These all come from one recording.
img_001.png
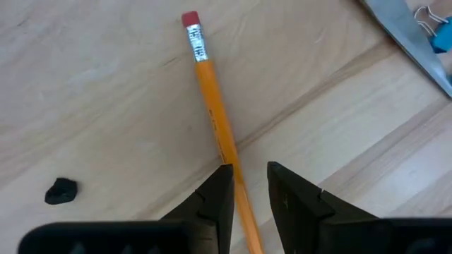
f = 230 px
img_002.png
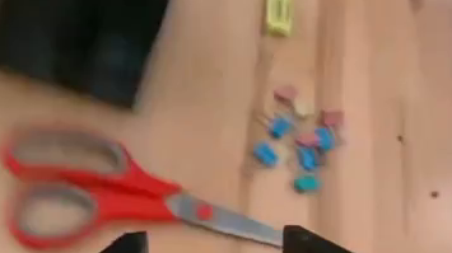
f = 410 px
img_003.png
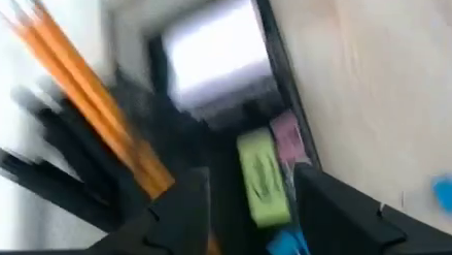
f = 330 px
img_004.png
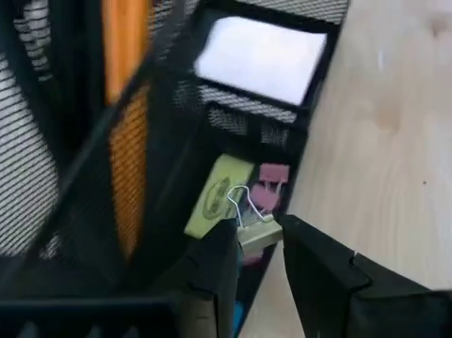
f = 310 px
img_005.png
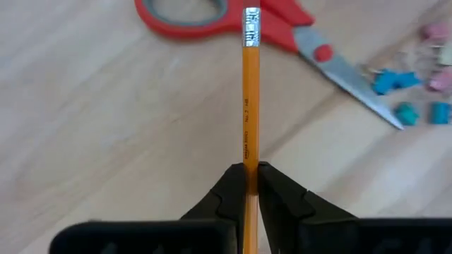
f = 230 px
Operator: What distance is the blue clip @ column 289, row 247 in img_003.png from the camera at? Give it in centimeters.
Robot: 17 centimeters
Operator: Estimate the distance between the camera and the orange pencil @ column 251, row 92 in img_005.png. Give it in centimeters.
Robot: 9 centimeters
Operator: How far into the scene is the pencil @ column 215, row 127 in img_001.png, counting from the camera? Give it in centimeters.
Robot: 11 centimeters
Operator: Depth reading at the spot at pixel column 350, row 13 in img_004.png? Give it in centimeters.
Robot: 22 centimeters
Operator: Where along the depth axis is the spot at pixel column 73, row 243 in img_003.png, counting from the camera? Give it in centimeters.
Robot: 25 centimeters
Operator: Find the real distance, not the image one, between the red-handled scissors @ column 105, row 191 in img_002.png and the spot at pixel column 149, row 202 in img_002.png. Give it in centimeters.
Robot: 3 centimeters
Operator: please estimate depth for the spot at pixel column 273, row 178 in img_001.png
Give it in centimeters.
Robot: 9 centimeters
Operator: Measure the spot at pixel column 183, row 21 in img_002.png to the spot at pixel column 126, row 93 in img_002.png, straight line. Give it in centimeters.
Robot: 8 centimeters
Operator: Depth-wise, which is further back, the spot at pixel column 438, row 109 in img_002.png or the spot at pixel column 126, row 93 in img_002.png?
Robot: The spot at pixel column 438, row 109 in img_002.png
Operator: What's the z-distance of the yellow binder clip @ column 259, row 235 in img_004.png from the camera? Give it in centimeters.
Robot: 10 centimeters
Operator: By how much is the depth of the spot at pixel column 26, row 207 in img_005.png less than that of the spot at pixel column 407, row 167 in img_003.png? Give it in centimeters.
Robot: 5 centimeters
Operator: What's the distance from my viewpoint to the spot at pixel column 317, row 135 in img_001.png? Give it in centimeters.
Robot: 12 centimeters
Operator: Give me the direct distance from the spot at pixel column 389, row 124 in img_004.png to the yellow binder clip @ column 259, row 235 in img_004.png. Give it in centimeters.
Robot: 13 centimeters
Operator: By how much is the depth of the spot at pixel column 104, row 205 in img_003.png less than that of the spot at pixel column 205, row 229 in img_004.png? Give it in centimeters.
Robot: 2 centimeters
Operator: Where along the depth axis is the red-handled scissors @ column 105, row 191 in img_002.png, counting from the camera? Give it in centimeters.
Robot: 23 centimeters
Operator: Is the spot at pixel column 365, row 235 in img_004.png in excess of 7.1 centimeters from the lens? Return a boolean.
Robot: True
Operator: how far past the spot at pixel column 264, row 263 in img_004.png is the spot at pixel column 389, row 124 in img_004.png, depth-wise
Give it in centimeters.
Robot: 3 centimeters
